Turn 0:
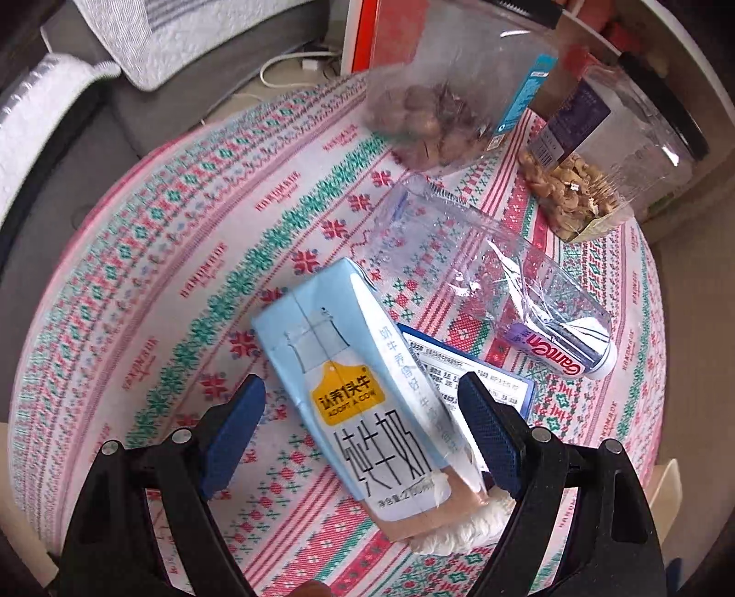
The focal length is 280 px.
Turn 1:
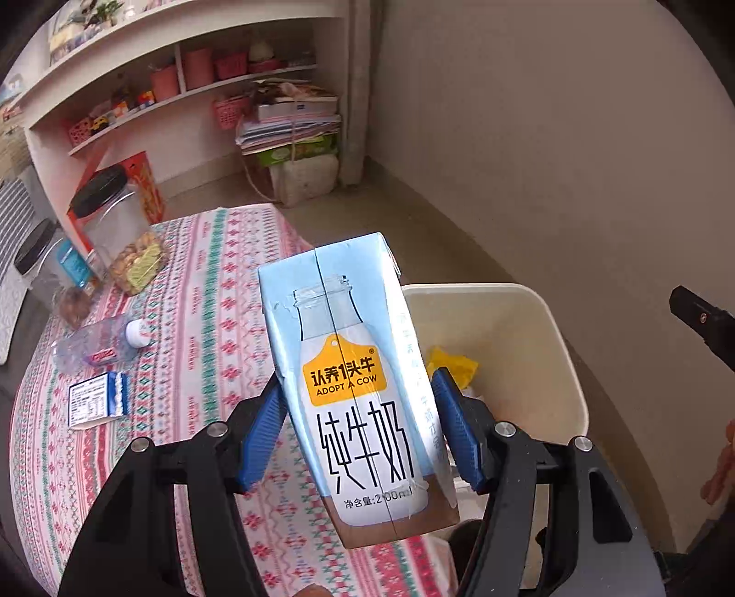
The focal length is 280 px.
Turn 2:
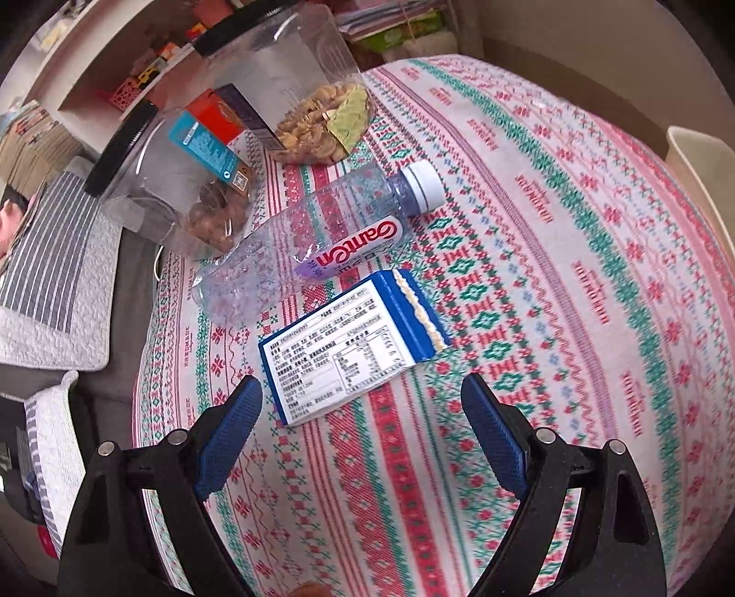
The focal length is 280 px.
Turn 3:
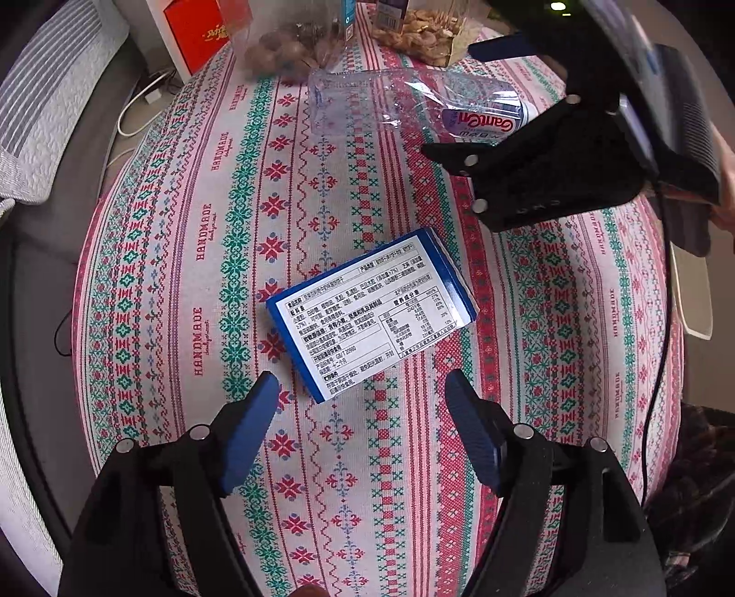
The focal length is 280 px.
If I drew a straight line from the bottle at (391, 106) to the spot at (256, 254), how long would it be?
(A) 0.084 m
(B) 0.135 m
B
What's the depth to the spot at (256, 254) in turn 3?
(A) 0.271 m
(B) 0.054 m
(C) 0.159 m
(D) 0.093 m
C
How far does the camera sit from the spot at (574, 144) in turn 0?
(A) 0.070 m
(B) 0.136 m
B
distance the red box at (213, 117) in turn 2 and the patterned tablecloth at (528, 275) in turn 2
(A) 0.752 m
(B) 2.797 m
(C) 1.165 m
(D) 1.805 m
A
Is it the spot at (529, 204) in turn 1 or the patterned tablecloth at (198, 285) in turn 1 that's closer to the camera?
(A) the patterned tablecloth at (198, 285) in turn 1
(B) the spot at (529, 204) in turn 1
A
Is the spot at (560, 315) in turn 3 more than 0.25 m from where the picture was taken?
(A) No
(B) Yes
A
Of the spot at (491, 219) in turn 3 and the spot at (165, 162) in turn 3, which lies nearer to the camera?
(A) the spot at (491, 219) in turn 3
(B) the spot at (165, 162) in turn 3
A
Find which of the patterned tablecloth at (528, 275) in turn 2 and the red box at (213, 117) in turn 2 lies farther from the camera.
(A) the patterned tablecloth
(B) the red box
B
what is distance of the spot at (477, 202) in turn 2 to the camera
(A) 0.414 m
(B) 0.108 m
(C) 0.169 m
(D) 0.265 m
C
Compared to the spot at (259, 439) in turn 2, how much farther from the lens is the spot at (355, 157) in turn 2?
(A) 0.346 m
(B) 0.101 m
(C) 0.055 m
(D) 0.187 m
C
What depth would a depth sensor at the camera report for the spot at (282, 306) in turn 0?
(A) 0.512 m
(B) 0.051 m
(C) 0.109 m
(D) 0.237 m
C
